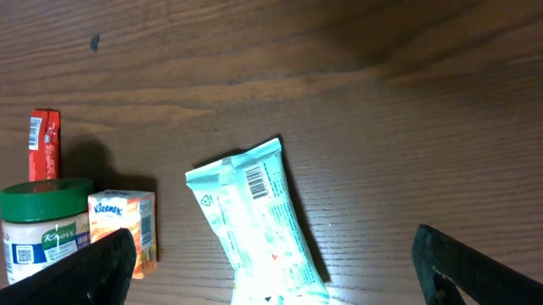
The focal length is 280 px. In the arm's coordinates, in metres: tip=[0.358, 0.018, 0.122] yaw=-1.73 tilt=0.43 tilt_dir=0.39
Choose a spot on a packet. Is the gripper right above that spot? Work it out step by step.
Packet: at (238, 185)
Going straight down, the gripper lands at: (307, 184)
Offset right in the picture ≈ -0.051 m
Offset up in the picture ≈ 0.000 m
Picture right, in the arm's axes = (cos(yaw), sin(yaw)) = (cos(-1.73), sin(-1.73)) = (-0.159, -0.987)
Picture up, in the arm's axes = (-sin(yaw), cos(yaw)) = (0.987, -0.159)
Move = offset right × picture right + offset up × picture up = -0.051 × (-0.159, -0.987) + 0.000 × (0.987, -0.159) = (0.008, 0.050) m
Target = tip + move = (0.358, 0.018) + (0.008, 0.050) = (0.366, 0.068) m
Distance to move = √(0.008² + 0.050²) = 0.051 m
Lined up (within 0.02 m)? 0.051 ≥ 0.02, so no
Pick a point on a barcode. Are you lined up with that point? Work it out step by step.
Barcode: at (253, 174)
Going straight down, the gripper lands at: (307, 184)
Offset right in the picture ≈ -0.040 m
Offset up in the picture ≈ 0.010 m
Picture right, in the arm's axes = (cos(yaw), sin(yaw)) = (cos(-1.73), sin(-1.73)) = (-0.159, -0.987)
Picture up, in the arm's axes = (-sin(yaw), cos(yaw)) = (0.987, -0.159)
Move = offset right × picture right + offset up × picture up = -0.040 × (-0.159, -0.987) + 0.010 × (0.987, -0.159) = (0.016, 0.038) m
Target = tip + move = (0.358, 0.018) + (0.016, 0.038) = (0.374, 0.056) m
Distance to move = √(0.016² + 0.038²) = 0.041 m
Lined up (within 0.02 m)? 0.041 ≥ 0.02, so no
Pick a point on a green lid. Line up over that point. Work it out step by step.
Green lid: at (44, 200)
Going straight down, the gripper lands at: (307, 184)
Offset right in the picture ≈ -0.207 m
Offset up in the picture ≈ -0.014 m
Picture right, in the arm's axes = (cos(yaw), sin(yaw)) = (cos(-1.73), sin(-1.73)) = (-0.159, -0.987)
Picture up, in the arm's axes = (-sin(yaw), cos(yaw)) = (0.987, -0.159)
Move = offset right × picture right + offset up × picture up = -0.207 × (-0.159, -0.987) + (-0.014) × (0.987, -0.159) = (0.019, 0.207) m
Target = tip + move = (0.358, 0.018) + (0.019, 0.207) = (0.377, 0.225) m
Distance to move = √(0.019² + 0.207²) = 0.208 m
Lined up before the move (within 0.02 m)? 0.208 ≥ 0.02, so no
